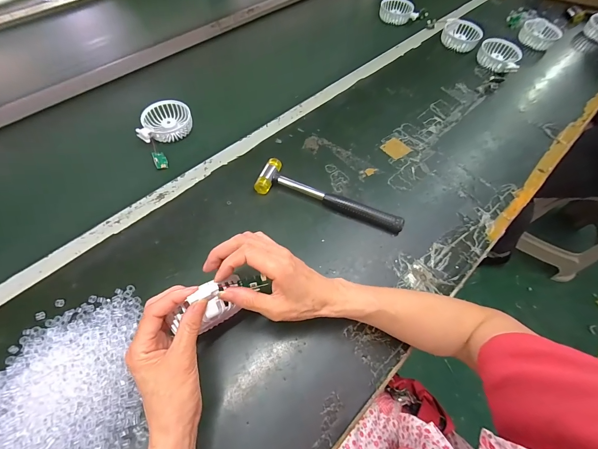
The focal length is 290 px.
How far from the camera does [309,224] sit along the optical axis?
0.455 meters

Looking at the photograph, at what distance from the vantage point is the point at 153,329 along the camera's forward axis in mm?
265

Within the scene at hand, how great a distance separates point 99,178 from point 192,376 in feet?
2.194

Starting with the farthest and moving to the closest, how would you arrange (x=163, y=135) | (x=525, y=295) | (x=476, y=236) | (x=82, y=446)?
1. (x=525, y=295)
2. (x=163, y=135)
3. (x=476, y=236)
4. (x=82, y=446)

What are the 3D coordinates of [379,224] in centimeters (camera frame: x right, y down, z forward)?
(12.7, 0.1, 45.5)

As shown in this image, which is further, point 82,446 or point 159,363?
point 82,446

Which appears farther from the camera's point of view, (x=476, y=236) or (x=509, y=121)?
(x=509, y=121)

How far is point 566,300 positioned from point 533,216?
43.6 centimetres

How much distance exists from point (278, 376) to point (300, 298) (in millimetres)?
126

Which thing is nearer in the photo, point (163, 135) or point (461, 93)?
point (163, 135)

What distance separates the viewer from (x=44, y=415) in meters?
0.286

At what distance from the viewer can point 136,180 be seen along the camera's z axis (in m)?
0.779

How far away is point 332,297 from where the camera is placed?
32.3 cm

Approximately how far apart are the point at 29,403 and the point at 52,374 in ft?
0.095

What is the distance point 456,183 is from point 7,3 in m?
1.228

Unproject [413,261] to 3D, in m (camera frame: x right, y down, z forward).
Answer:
(0.173, 0.056, 0.437)

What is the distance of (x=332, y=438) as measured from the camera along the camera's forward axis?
323mm

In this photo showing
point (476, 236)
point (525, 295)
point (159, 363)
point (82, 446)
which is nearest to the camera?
point (159, 363)

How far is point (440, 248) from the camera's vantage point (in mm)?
449

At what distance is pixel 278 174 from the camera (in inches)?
18.53

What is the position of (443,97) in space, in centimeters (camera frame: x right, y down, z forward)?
(31.5, -27.9, 63.7)

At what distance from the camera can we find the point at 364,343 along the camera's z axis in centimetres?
37.4

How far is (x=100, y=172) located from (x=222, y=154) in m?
0.413
